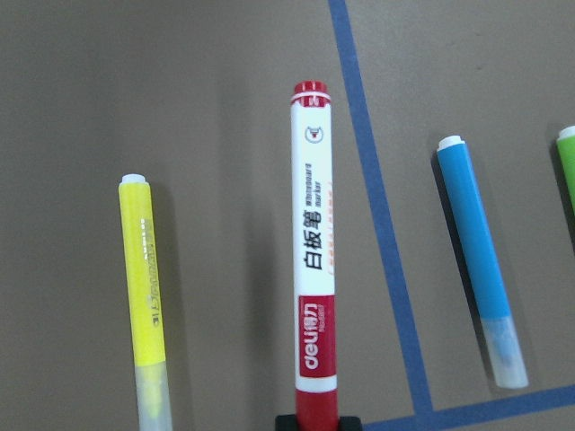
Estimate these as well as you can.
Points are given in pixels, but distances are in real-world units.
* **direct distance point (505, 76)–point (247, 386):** 22 cm
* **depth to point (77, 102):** 23 cm
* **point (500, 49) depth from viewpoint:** 24 cm
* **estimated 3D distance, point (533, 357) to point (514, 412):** 3 cm
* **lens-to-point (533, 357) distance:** 22 cm
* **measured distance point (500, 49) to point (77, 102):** 24 cm
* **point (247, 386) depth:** 21 cm
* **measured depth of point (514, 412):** 22 cm
